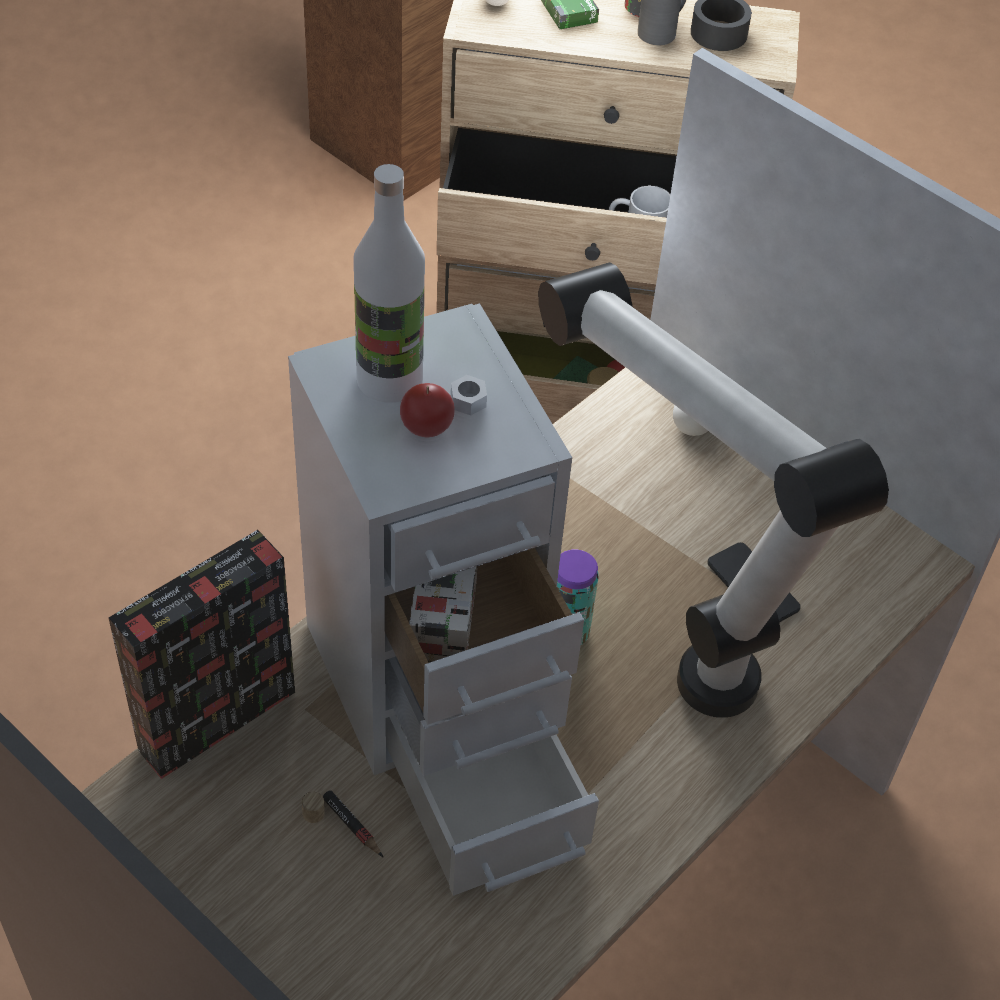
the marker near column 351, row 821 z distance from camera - 2.19 m
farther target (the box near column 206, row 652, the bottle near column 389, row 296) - The box
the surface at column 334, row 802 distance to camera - 2.20 m
